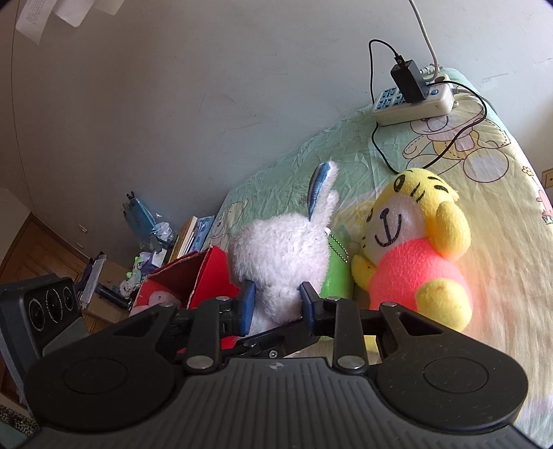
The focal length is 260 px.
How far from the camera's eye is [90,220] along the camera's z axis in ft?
4.648

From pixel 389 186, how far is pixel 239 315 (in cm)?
20.2

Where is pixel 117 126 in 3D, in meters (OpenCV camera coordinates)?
(-0.578, -0.351, 0.746)

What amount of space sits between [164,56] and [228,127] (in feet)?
0.923

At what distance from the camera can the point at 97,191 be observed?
3.642 feet

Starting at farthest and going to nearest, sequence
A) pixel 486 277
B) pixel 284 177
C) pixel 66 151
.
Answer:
pixel 66 151 → pixel 284 177 → pixel 486 277

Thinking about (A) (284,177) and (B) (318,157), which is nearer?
(B) (318,157)

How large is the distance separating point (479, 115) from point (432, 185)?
9.06 inches

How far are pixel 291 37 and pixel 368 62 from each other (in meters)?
0.176

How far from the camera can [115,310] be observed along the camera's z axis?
1201 mm

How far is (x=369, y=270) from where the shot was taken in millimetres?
244

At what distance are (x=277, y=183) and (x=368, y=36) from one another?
1.351 feet

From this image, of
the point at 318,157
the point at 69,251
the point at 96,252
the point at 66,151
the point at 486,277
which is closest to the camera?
the point at 486,277

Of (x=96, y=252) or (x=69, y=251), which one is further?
(x=69, y=251)

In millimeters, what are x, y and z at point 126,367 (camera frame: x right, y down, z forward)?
(-38, 35, 48)

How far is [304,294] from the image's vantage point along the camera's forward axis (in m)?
0.121

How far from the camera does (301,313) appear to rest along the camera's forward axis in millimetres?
131

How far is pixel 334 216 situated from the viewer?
0.400 metres

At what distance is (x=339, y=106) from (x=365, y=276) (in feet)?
1.527

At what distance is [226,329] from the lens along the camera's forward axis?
94 mm

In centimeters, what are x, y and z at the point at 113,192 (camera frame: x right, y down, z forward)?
(-80.8, -16.1, 107.3)

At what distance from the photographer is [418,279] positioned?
17.1 centimetres

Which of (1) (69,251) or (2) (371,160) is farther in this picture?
(1) (69,251)
